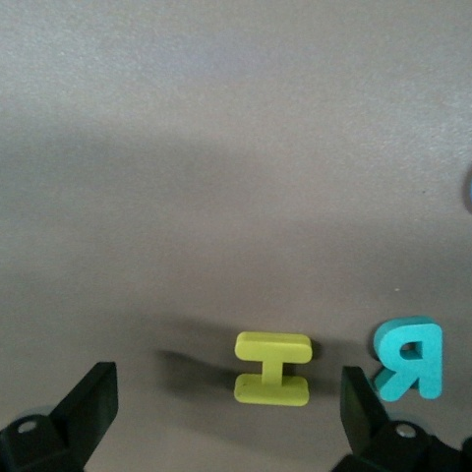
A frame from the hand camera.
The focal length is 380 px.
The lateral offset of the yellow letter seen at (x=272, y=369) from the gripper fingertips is 2 centimeters to the right.
